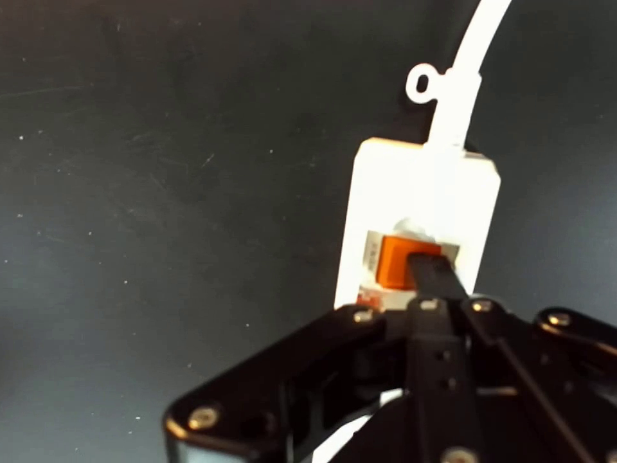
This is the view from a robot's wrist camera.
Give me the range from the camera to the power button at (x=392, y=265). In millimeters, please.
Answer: approx. 170 mm
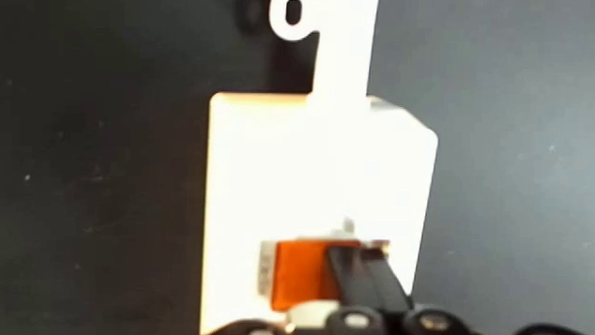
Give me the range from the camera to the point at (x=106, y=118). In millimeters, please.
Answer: approx. 183 mm
